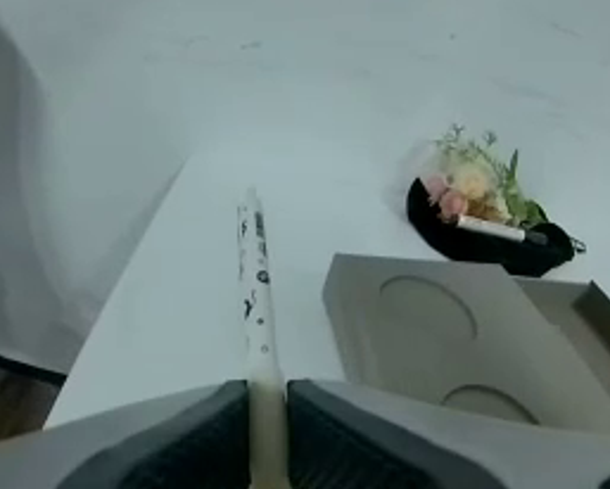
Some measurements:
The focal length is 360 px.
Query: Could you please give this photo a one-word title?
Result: Tabletop
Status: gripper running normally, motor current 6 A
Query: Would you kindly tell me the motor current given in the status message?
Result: The motor current is 6 A.
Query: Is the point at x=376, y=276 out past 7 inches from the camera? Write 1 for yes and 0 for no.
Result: 1
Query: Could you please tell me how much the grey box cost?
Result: Sorry, the photo can't show that.
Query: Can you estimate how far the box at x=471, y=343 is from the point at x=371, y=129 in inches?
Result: 14.0 inches.
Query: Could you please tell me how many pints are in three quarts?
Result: There are 6 pints in three quarts.
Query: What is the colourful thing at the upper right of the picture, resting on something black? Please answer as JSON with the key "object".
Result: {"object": "flowers"}
